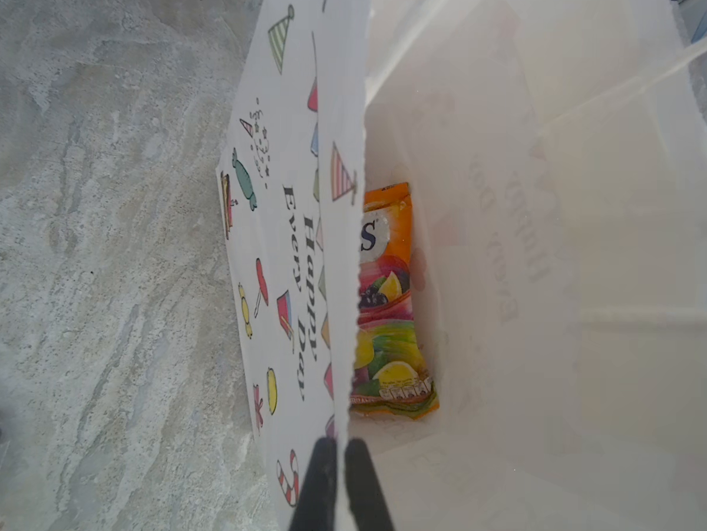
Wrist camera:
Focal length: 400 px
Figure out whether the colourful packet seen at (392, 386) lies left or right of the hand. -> right
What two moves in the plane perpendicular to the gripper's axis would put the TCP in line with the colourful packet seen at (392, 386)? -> right by 0.034 metres; down by 0.120 metres
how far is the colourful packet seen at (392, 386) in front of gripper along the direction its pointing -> 0.134 metres
